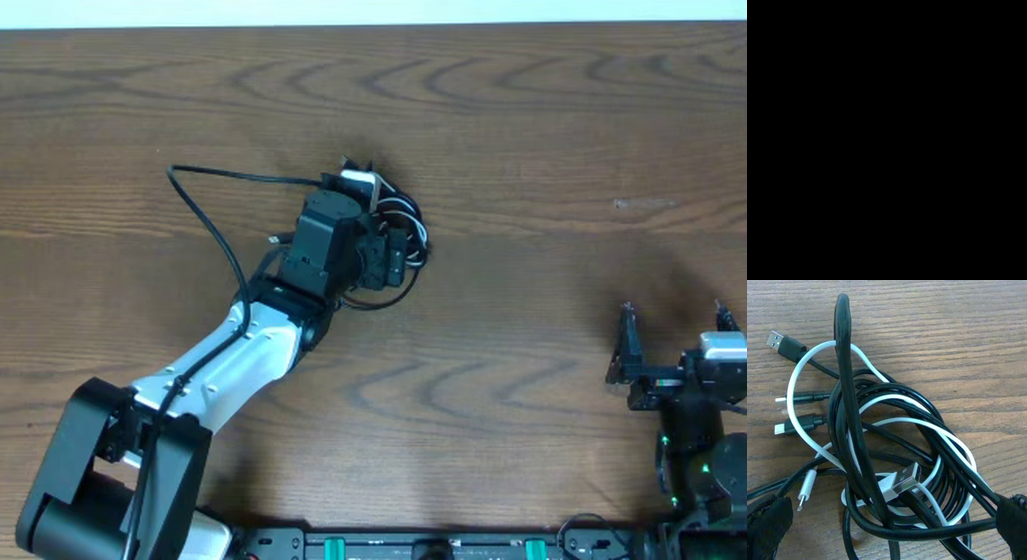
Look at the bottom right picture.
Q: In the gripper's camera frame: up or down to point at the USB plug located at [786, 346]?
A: up
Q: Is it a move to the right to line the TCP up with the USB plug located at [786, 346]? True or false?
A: false
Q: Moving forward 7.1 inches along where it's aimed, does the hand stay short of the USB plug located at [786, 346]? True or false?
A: false
